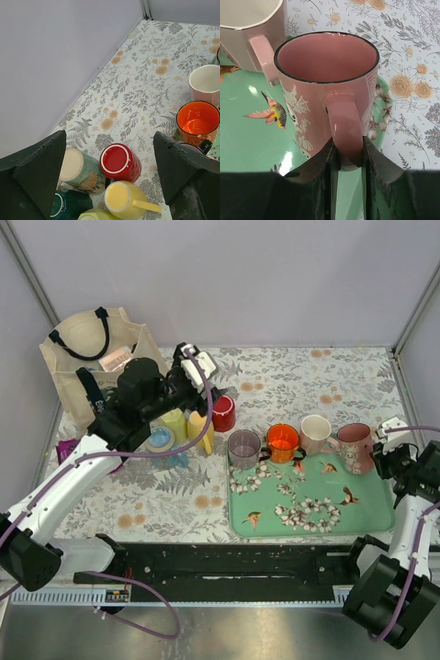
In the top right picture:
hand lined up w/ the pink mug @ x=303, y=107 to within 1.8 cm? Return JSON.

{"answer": false}

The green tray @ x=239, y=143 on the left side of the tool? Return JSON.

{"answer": true}

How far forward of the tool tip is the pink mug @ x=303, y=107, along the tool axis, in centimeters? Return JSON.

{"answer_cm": 1.8}

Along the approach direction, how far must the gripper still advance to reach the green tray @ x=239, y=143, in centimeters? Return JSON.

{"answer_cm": 4.2}

